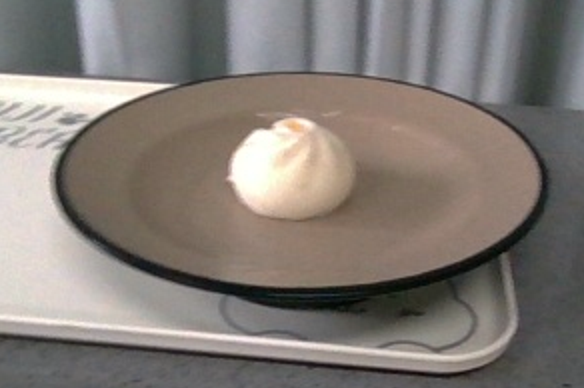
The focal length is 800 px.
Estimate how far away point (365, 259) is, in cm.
34.9
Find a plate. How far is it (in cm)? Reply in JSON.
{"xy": [449, 189], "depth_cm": 39.1}
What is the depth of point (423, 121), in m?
0.44
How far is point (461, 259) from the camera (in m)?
0.32
